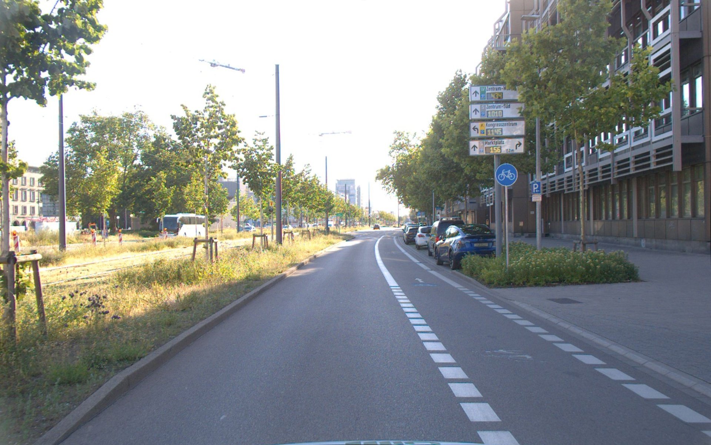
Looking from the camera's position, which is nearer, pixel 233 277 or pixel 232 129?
pixel 233 277

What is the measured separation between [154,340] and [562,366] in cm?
461

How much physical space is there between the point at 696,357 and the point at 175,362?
5806 mm

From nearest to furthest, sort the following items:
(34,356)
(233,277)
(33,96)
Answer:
(34,356) < (33,96) < (233,277)

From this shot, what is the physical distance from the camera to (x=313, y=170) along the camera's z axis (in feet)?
161

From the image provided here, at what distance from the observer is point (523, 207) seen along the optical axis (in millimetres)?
53774

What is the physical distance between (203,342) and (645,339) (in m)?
5.75

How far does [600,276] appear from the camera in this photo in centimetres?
1586

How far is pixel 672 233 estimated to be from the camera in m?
27.0

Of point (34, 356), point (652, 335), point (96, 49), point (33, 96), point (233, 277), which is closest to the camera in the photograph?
point (34, 356)

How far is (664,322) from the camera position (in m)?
9.42

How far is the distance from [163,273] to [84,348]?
9.12 meters

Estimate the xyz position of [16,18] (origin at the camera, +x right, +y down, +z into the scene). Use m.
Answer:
(-3.73, -2.06, 6.46)

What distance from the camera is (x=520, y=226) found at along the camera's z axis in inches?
2119

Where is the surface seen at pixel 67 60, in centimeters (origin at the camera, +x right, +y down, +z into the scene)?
(-356, -183, 724)

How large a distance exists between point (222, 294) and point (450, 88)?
28910mm

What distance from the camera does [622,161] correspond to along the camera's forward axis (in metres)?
31.5

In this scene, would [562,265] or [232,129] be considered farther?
[232,129]

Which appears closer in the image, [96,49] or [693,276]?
[96,49]

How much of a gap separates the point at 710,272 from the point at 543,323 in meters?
10.2

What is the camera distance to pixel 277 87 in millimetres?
32733

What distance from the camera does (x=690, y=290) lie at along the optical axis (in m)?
13.1

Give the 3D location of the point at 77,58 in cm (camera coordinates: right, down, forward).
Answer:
(-359, -194, 757)
